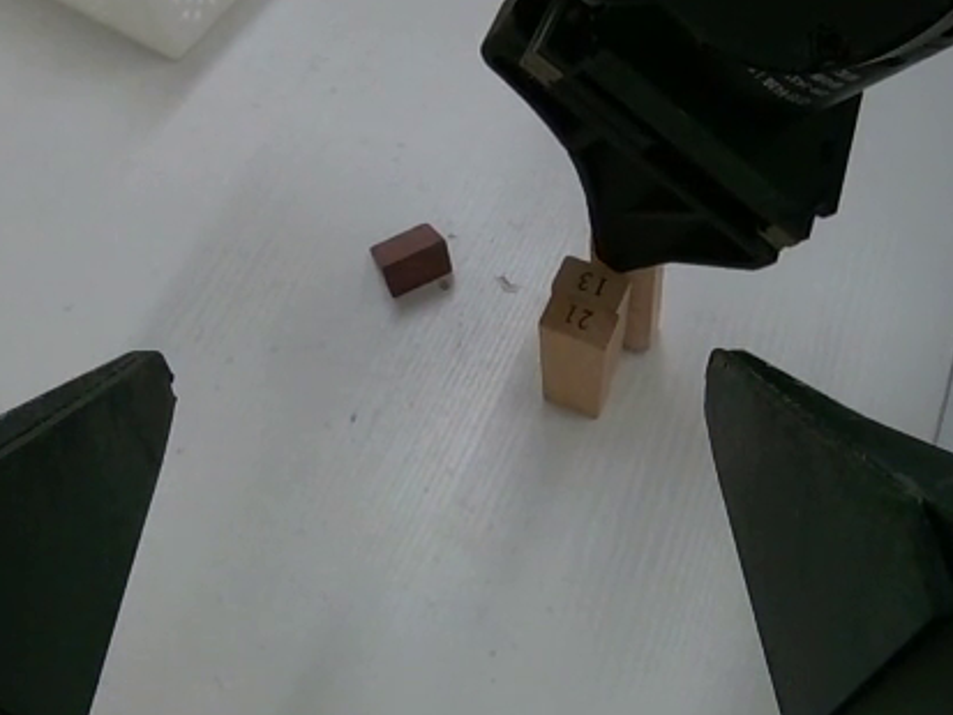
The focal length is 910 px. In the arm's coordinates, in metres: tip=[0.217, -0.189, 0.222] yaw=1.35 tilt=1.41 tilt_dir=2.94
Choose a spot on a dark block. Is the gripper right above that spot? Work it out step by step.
Dark block: at (414, 261)
Where the gripper would land: (516, 601)
Gap right in the picture: about -0.037 m
Gap up in the picture: about 0.135 m
Picture right, in the arm's axes = (cos(yaw), sin(yaw)) = (cos(1.35), sin(1.35)) = (0.219, 0.976)
Picture up, in the arm's axes = (-sin(yaw), cos(yaw)) = (-0.976, 0.219)
Move = gap right * picture right + gap up * picture up = -0.037 * (0.219, 0.976) + 0.135 * (-0.976, 0.219) = (-0.140, -0.007) m
New position = tip + move = (0.217, -0.189) + (-0.140, -0.007) = (0.077, -0.196) m
Distance to move = sqrt((-0.140)^2 + (-0.007)^2) = 0.140 m
Lined up (within 0.02 m)? 0.140 >= 0.02, so no
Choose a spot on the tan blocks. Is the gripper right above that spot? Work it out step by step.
Tan blocks: at (578, 333)
Where the gripper would land: (516, 601)
Gap right in the picture: about 0.028 m
Gap up in the picture: about 0.073 m
Picture right, in the arm's axes = (cos(yaw), sin(yaw)) = (cos(1.35), sin(1.35)) = (0.219, 0.976)
Picture up, in the arm's axes = (-sin(yaw), cos(yaw)) = (-0.976, 0.219)
Move = gap right * picture right + gap up * picture up = 0.028 * (0.219, 0.976) + 0.073 * (-0.976, 0.219) = (-0.065, 0.043) m
New position = tip + move = (0.217, -0.189) + (-0.065, 0.043) = (0.152, -0.146) m
Distance to move = sqrt((-0.065)^2 + 0.043^2) = 0.078 m
Lined up (within 0.02 m)? 0.078 >= 0.02, so no
